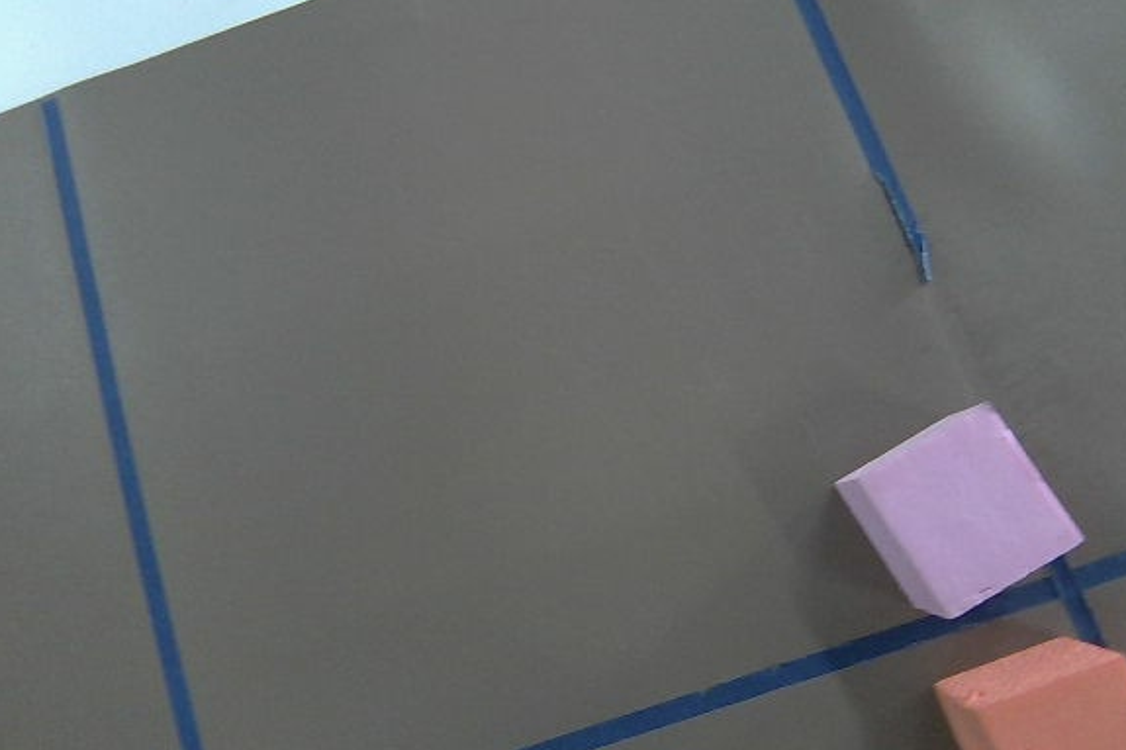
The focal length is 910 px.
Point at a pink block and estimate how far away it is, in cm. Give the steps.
Position in the image: (960, 512)
Edges: (883, 562), (1034, 464)
Span in the image = sqrt((1034 - 883)^2 + (562 - 464)^2) = 180 px
True span: about 7.1 cm
Depth = focal length * true span / span in the image = 910 * 7.1 / 180 = 35.9 cm
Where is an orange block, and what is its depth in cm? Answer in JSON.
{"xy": [1058, 737], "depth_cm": 33.6}
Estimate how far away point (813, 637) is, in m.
0.403
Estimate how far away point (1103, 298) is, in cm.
41.1
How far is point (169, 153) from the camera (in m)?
0.488
